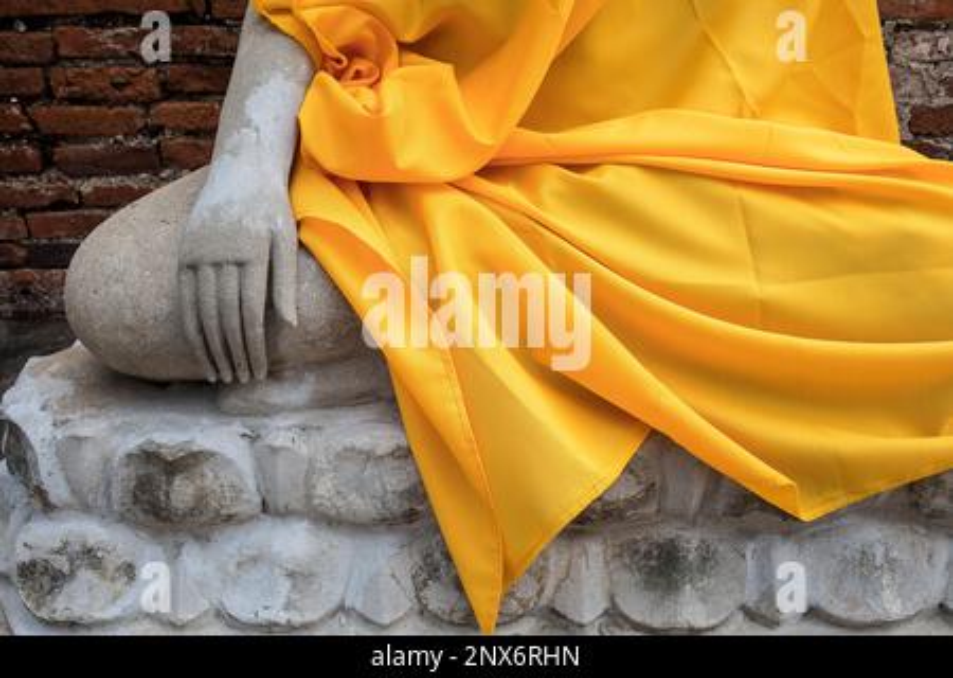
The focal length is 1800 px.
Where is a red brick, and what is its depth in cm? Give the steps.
Pixel: (87, 119)
Endpoints: (30, 115), (145, 121)
Size in pixels = √((145 - 30)² + (121 - 115)²) = 115 px
Physical size ≈ 26.0 cm
Distance from the camera = focal length · physical size / size in pixels = 1800 · 26.0 / 115 = 407.0 cm
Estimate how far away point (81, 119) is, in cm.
408.6
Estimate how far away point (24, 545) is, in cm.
266.7
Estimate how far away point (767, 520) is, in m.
2.693
